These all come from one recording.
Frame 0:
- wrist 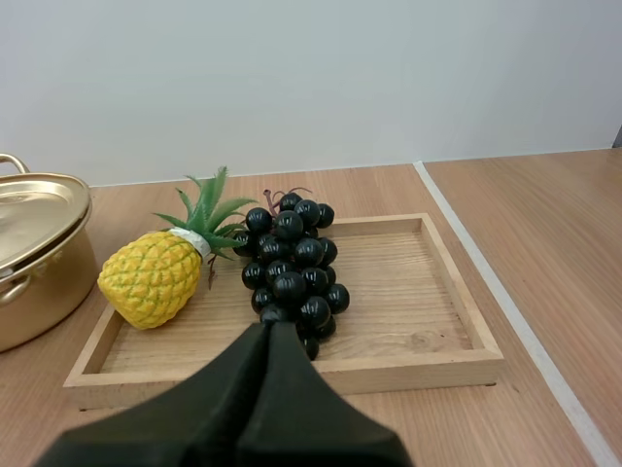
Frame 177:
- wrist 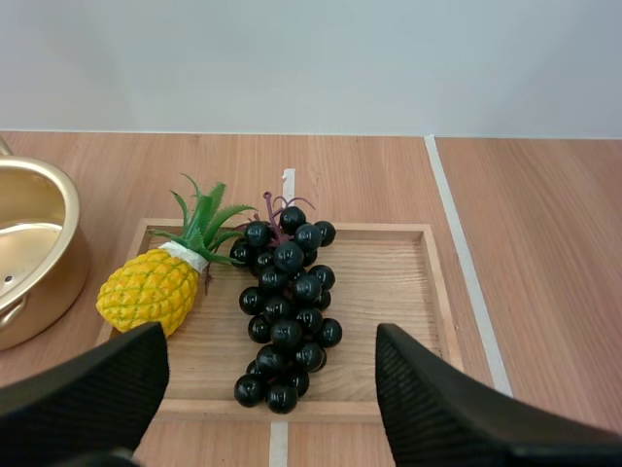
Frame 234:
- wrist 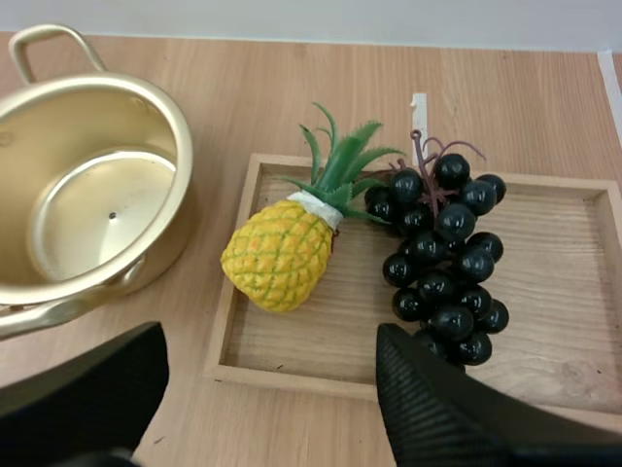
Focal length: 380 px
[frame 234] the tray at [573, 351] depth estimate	23 centimetres
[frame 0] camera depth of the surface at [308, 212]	28 centimetres
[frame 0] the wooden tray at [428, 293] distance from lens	29 centimetres
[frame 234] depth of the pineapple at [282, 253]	21 centimetres
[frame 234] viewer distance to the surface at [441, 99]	33 centimetres
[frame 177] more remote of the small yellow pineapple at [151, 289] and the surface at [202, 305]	the surface at [202, 305]
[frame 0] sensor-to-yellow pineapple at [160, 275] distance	25 centimetres
